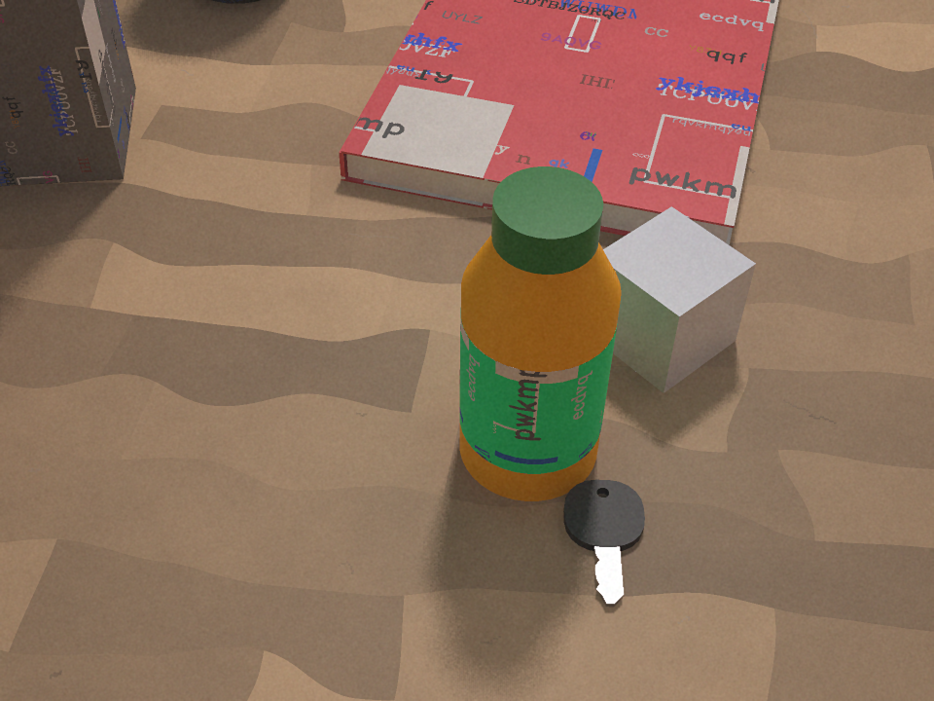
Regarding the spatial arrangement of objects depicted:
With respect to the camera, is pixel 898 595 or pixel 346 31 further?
pixel 346 31

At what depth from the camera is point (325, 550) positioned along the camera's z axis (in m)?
0.371

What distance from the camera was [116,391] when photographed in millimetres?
414

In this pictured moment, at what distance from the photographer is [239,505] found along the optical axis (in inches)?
15.05

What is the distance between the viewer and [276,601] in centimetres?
35.9

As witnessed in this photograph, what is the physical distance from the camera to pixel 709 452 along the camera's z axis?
39.9 centimetres

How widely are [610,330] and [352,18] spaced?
297mm

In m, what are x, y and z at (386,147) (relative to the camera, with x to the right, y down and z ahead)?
(-0.033, -0.083, 0.483)

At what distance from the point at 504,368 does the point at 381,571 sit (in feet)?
0.255

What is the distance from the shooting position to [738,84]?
1.689ft

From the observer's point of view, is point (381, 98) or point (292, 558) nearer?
point (292, 558)

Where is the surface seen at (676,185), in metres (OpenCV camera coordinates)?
(0.083, -0.065, 0.469)

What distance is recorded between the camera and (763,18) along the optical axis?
55.0cm

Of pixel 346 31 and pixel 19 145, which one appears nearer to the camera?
pixel 19 145

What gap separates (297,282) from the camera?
0.451 m

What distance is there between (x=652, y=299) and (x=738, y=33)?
0.671 feet

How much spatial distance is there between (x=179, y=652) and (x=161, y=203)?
0.203m
